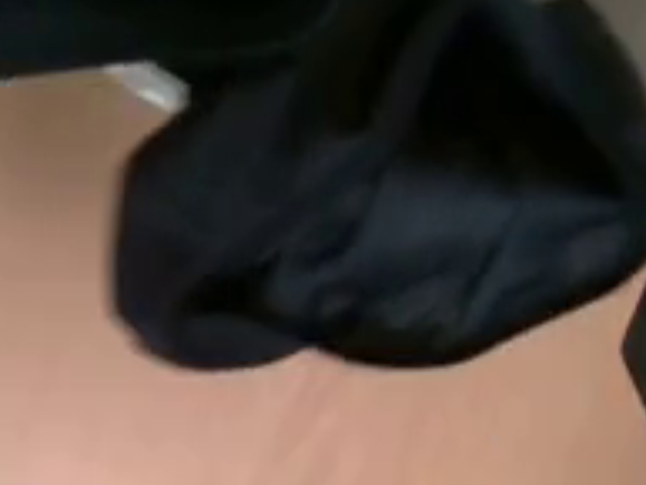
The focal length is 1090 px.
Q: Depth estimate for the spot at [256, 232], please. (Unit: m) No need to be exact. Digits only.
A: 0.37
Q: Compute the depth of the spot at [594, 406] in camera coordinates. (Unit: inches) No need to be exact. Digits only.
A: 30
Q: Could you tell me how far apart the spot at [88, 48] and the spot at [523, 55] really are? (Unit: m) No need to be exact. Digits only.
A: 0.15
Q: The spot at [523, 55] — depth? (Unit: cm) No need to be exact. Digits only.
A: 38
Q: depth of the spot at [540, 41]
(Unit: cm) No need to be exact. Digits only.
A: 38
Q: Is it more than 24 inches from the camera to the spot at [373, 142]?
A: no
